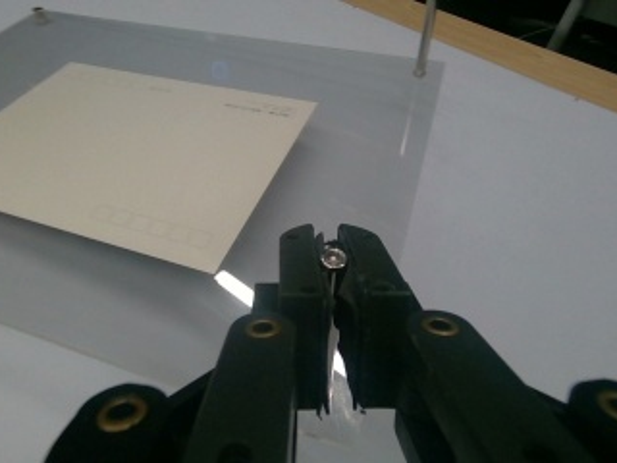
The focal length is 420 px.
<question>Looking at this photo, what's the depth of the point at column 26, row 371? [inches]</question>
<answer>Estimated at 6.4 in.</answer>
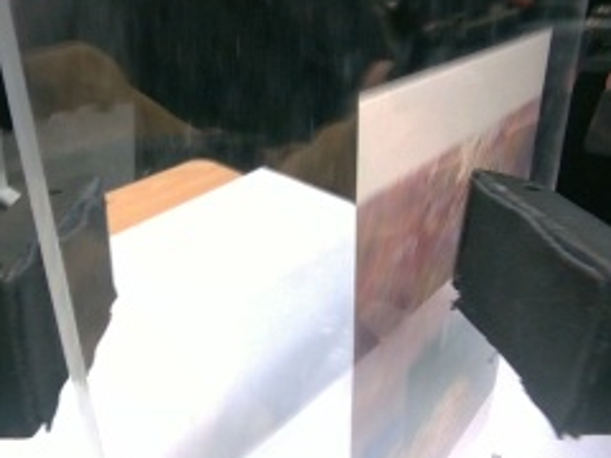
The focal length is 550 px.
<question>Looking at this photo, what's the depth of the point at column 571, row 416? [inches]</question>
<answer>Estimated at 3.3 in.</answer>
